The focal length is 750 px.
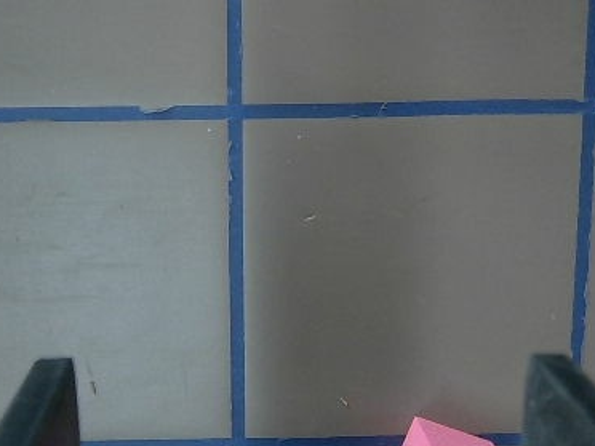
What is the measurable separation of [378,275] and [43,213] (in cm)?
23.2

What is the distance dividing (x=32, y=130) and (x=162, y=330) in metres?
0.16

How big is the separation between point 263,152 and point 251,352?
0.460 ft

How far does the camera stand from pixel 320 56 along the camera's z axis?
492 mm

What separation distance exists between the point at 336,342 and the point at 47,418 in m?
0.42

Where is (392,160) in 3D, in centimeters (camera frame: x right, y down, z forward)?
(6.4, -4.2, 50.8)

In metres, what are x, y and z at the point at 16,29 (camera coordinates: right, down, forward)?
(-0.184, -0.127, 0.474)

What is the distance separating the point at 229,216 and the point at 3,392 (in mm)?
202

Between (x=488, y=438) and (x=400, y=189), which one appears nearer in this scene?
(x=400, y=189)

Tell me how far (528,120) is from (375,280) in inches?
5.86

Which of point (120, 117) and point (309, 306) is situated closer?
point (120, 117)

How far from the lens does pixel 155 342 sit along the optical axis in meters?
0.52

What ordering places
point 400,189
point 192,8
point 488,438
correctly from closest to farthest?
point 192,8 → point 400,189 → point 488,438

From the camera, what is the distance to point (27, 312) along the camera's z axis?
0.51m

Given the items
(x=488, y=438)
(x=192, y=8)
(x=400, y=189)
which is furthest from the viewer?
(x=488, y=438)

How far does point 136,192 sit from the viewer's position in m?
0.50

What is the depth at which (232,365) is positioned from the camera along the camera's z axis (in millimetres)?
526

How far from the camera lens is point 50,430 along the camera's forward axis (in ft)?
0.41

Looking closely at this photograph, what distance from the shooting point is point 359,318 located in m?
0.53

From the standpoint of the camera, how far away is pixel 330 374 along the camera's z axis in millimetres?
533

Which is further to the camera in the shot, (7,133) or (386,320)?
(386,320)

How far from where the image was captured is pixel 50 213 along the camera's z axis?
497mm

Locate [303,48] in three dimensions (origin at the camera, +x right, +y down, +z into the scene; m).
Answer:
(0.004, -0.115, 0.490)
